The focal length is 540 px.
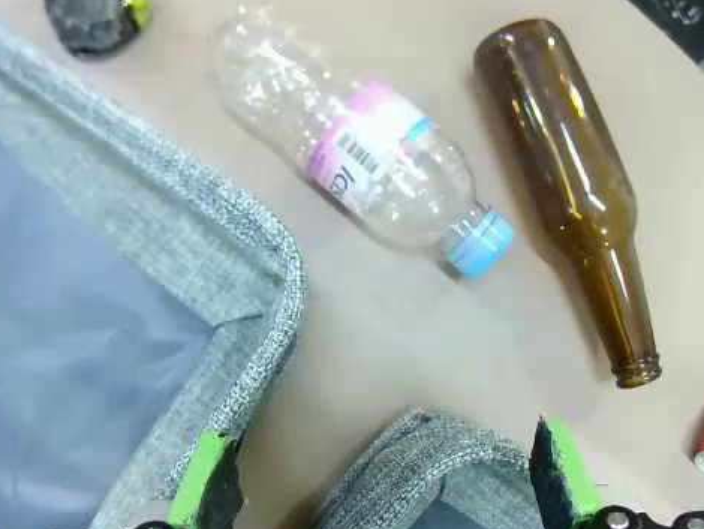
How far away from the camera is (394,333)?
0.867 ft

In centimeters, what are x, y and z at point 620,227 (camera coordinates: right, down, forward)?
(13.2, -2.0, 24.5)

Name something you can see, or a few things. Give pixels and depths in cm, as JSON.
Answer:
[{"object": "can basket", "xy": [448, 451], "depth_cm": 16.9}, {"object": "brown bottle", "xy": [572, 180], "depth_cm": 24.4}, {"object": "tabletop", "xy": [384, 315], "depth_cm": 26.5}]

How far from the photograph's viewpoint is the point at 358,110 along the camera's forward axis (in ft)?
0.74

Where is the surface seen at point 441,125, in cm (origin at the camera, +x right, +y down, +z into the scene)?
(4.8, -7.6, 28.7)

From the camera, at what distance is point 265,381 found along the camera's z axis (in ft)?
0.52

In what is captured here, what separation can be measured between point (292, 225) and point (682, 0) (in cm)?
91.3

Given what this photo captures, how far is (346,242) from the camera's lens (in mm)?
270

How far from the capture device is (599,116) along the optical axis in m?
0.25

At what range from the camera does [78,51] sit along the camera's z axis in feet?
0.87

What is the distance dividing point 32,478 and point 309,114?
0.23 metres

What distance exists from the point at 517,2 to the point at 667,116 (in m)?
0.12

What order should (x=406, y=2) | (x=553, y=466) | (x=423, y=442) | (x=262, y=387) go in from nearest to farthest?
1. (x=553, y=466)
2. (x=262, y=387)
3. (x=423, y=442)
4. (x=406, y=2)

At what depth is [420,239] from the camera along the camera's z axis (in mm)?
250

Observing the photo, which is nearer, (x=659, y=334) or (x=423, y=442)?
(x=423, y=442)

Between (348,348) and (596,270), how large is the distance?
0.13 m

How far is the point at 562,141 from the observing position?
0.804ft

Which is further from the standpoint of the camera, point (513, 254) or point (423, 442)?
point (513, 254)
